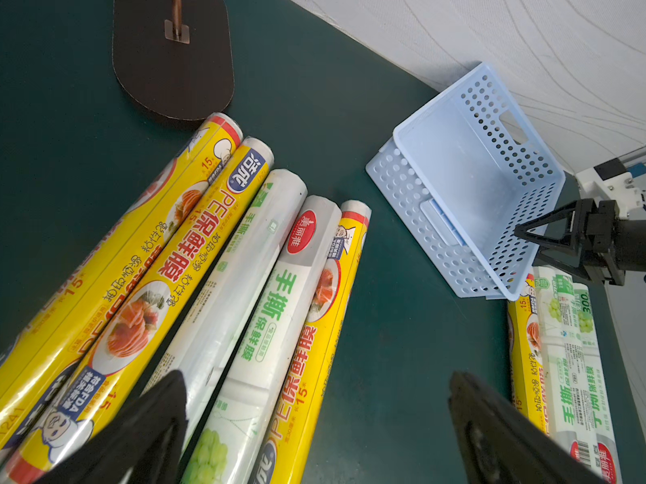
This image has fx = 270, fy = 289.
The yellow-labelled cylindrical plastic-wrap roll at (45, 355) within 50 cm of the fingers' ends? Yes.
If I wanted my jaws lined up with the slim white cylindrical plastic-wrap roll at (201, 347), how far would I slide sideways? Left by 9.3 cm.
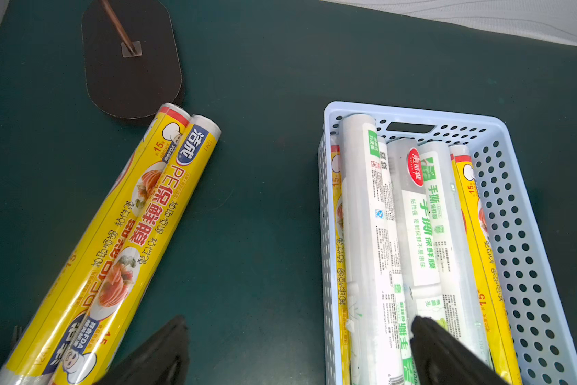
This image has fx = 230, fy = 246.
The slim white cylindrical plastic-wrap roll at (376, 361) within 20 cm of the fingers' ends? Yes.
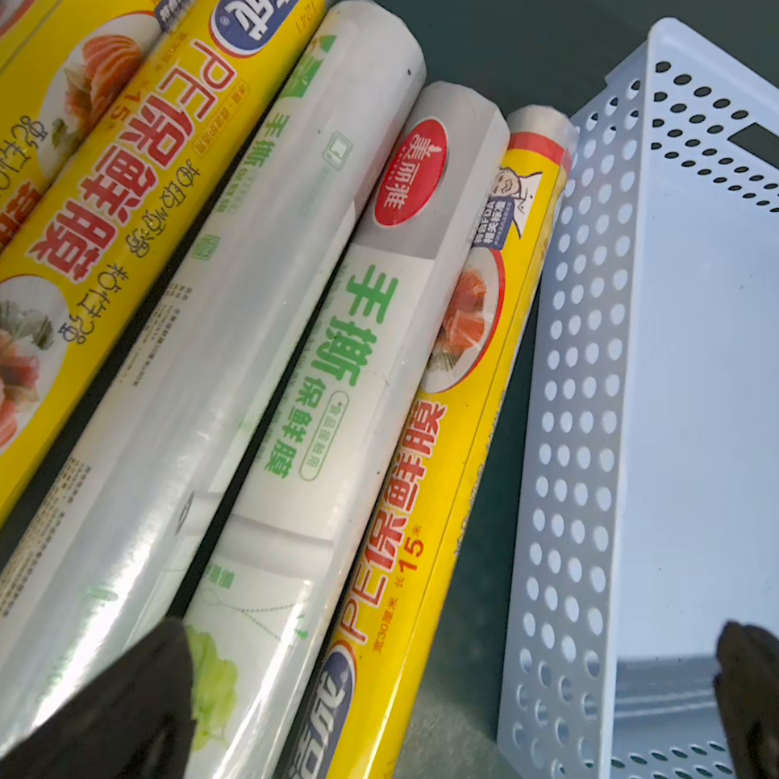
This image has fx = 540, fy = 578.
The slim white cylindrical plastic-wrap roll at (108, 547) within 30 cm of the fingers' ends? Yes.
